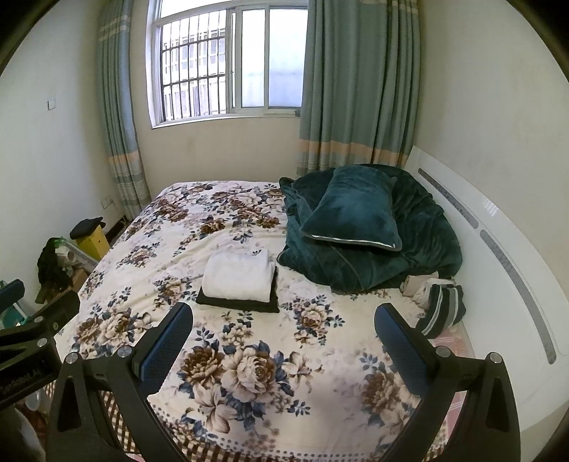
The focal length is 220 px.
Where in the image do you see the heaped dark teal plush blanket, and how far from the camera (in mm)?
(420,248), 766 mm
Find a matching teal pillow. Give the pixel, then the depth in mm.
(351,216), 812 mm
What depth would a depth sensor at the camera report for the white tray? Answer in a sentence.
I can't see the white tray here.
